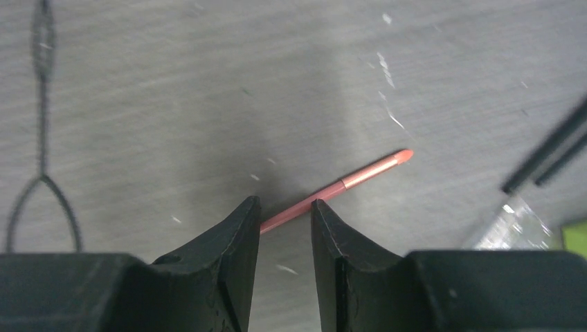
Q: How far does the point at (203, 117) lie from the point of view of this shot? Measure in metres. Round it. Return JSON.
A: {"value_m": 0.15}
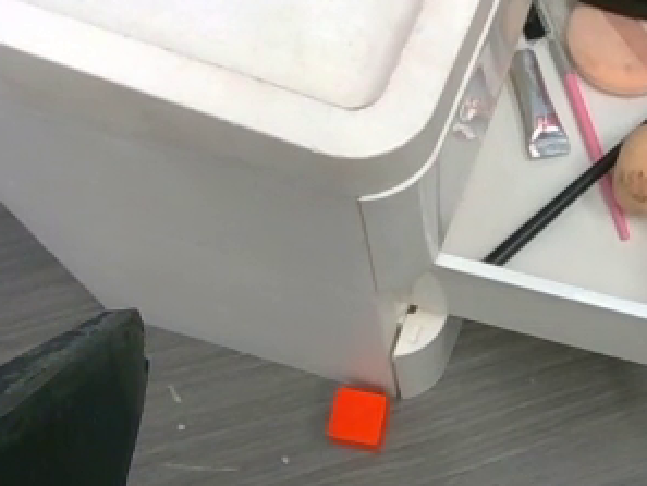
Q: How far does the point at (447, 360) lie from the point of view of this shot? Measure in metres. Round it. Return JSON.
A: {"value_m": 0.48}
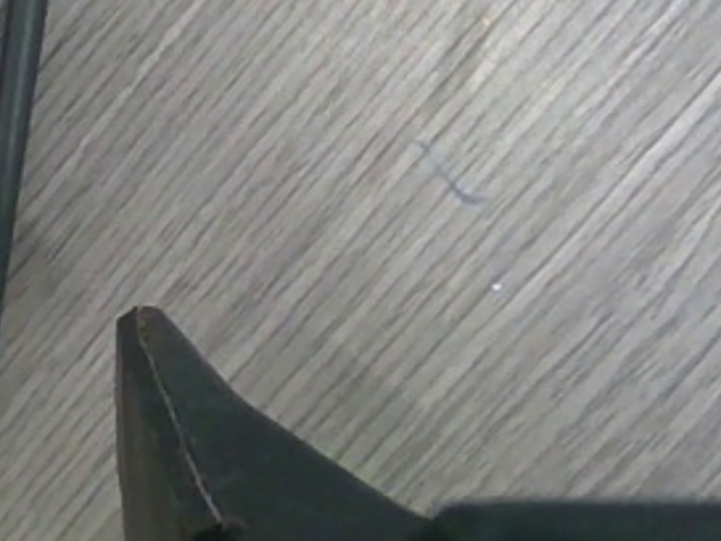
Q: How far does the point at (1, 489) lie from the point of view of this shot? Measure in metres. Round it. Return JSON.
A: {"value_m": 0.18}
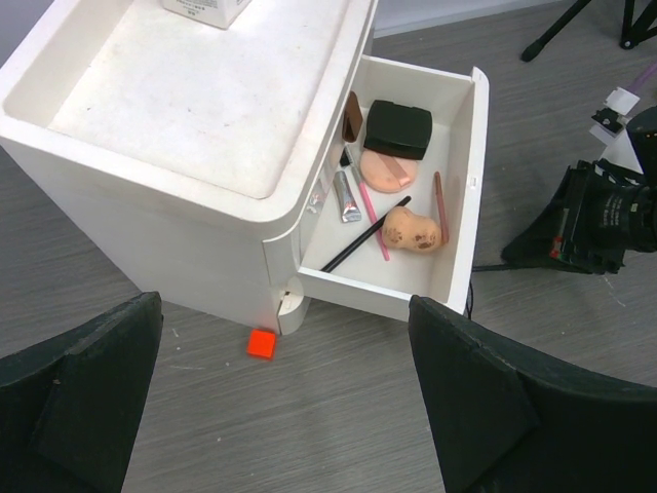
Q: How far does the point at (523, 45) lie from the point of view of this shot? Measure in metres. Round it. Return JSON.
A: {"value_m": 0.67}
